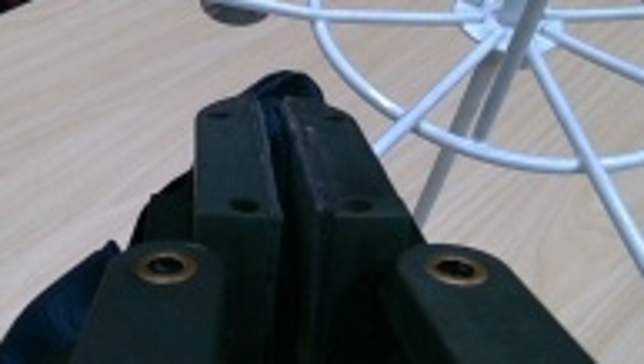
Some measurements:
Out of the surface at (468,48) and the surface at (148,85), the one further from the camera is the surface at (468,48).
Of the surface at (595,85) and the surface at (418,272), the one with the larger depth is the surface at (595,85).
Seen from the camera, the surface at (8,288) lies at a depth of 33.7 cm.
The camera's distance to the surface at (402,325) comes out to 7.8 cm.
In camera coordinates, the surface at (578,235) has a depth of 42.3 cm.
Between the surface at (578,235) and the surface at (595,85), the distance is 13.3 cm.
